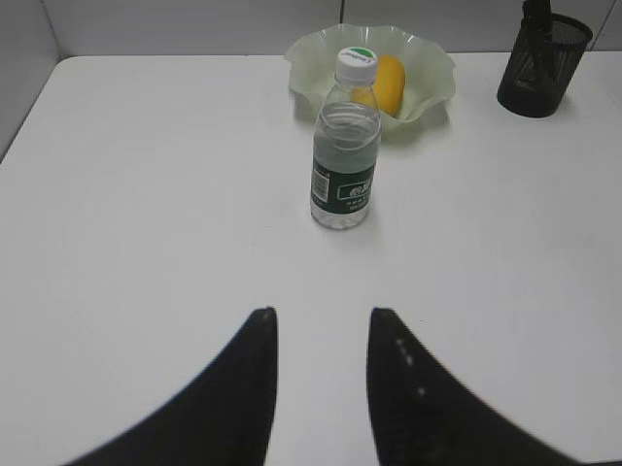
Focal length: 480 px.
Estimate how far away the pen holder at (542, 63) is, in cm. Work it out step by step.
Real span ≈ 7.3 cm
Opposite edges: (512, 54), (571, 75)
Span in pixels = √((571 − 512)² + (75 − 54)²) = 63 px
Depth = focal length × real span ÷ span in pixels = 480 × 7.3 ÷ 63 = 55.6 cm
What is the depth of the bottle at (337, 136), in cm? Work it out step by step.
Real span ≈ 5.4 cm
Opposite edges: (315, 133), (379, 142)
Span in pixels = √((379 − 315)² + (142 − 133)²) = 65 px
Depth = focal length × real span ÷ span in pixels = 480 × 5.4 ÷ 65 = 39.9 cm
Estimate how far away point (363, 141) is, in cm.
39.4
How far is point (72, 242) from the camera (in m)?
0.446
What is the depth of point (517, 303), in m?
0.417
